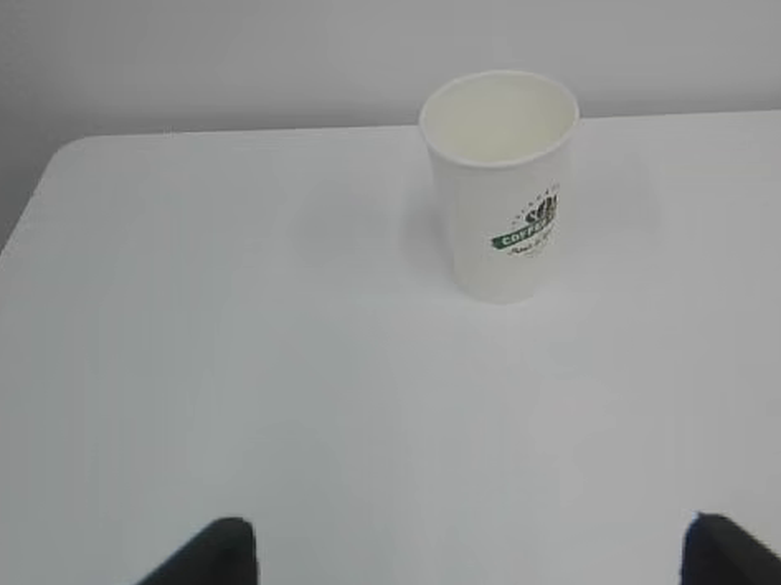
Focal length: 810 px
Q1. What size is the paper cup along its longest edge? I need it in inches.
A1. 5.1 in.

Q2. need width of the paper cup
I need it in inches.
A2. 2.8 in.

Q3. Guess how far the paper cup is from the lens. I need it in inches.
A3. 19.2 in.

